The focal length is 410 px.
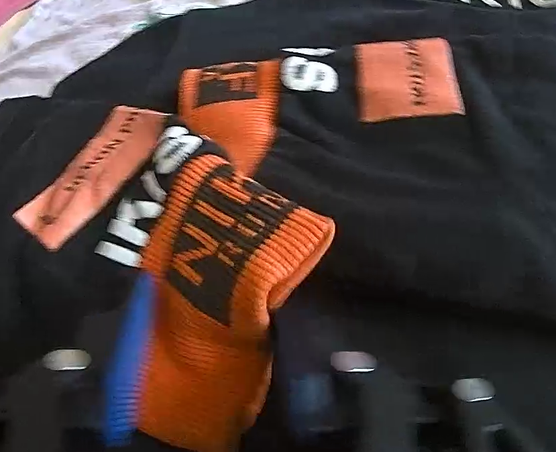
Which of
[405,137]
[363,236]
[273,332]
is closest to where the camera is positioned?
[273,332]

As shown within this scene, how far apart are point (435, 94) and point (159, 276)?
124 mm

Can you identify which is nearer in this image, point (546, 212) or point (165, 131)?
point (546, 212)

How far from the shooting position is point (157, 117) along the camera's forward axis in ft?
0.513

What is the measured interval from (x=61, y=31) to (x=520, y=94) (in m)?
0.392

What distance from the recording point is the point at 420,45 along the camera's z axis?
0.163 meters

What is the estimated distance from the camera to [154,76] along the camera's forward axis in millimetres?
205

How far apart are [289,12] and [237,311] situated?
16.8 centimetres

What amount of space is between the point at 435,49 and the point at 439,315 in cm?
11.5

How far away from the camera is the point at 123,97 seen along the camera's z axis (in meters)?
0.204

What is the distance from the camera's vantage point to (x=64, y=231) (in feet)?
0.451

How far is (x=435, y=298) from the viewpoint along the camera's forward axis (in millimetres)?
106

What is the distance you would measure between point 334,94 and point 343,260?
79 millimetres

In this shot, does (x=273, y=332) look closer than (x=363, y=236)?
Yes

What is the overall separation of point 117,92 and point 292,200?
0.138 metres

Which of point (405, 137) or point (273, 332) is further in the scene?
point (405, 137)

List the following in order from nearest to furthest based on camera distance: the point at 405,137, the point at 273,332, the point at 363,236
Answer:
1. the point at 273,332
2. the point at 363,236
3. the point at 405,137

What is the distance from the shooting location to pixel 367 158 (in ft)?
0.469

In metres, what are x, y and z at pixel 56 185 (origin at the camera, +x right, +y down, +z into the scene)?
(-0.091, -0.015, 0.151)

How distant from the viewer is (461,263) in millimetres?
104

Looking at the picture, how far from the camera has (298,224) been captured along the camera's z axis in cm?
11.1

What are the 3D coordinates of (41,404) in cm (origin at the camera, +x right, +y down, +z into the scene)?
(-4.0, 3.3, 5.9)

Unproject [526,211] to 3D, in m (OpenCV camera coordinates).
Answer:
(0.076, -0.002, 0.109)
